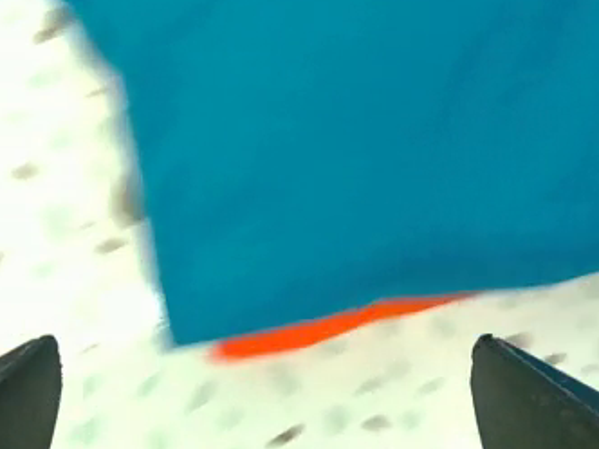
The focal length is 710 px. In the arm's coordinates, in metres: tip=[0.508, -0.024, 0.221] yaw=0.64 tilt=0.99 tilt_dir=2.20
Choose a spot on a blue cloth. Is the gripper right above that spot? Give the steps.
Blue cloth: pixel (361, 27)
Going straight down, the gripper lands at: (262, 356)
Gap right in the image ≈ 0.040 m
Gap up in the image ≈ 0.136 m
Image right, in the arm's axes = (cos(yaw), sin(yaw)) = (cos(0.64), sin(0.64)) = (0.802, 0.597)
Image up, in the arm's axes = (-sin(yaw), cos(yaw)) = (-0.597, 0.802)
Move = gap right * image right + gap up * image up = 0.040 * (0.802, 0.597) + 0.136 * (-0.597, 0.802) = (-0.049, 0.133) m
Goal = tip + move = (0.508, -0.024) + (-0.049, 0.133) = (0.459, 0.109) m
Distance to move = sqrt((-0.049)^2 + 0.133^2) = 0.142 m
Lined up (within 0.02 m)? 0.142 >= 0.02, so no
